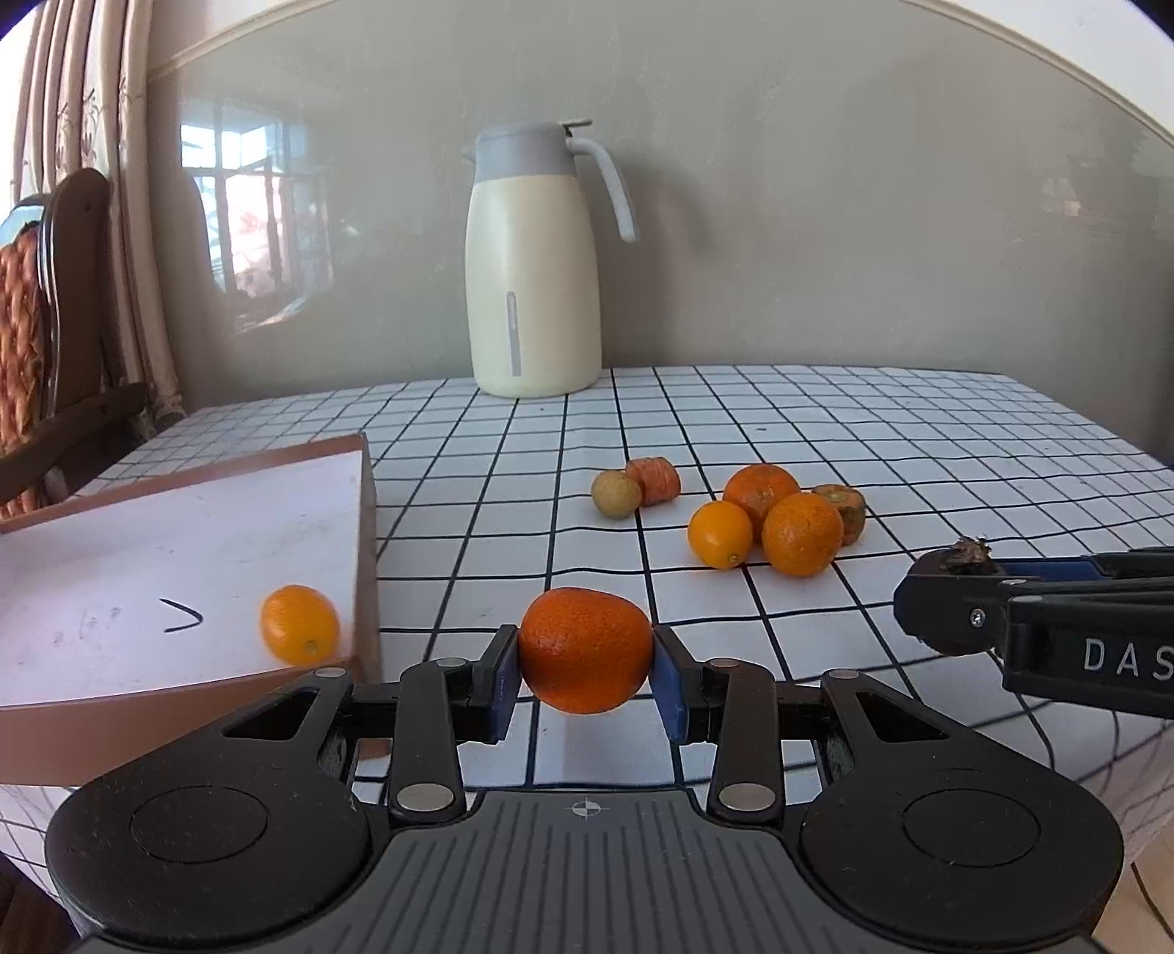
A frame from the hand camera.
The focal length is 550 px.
<question>which way would the box seen at 183,557 have to go, left or right, to be in the middle of the frame horizontally?</question>
<answer>Right.</answer>
<question>Is the box seen at 183,557 to the right of the yellow fruit seen at 720,533 or to the left of it, in the image?</question>
<answer>Left.</answer>
<question>Does the yellow fruit seen at 720,533 come in wider than 6.8 centimeters? True or false?</question>
<answer>False.</answer>
<question>Which lateral direction should the kumquat be displaced in so that it is horizontally centred in the frame, the camera remaining stationary?</question>
<answer>Right.</answer>
<question>i need to know: does the orange seen at 585,649 go farther from the camera or closer to the camera when it's moved to the cream jug?</question>
<answer>Farther.</answer>
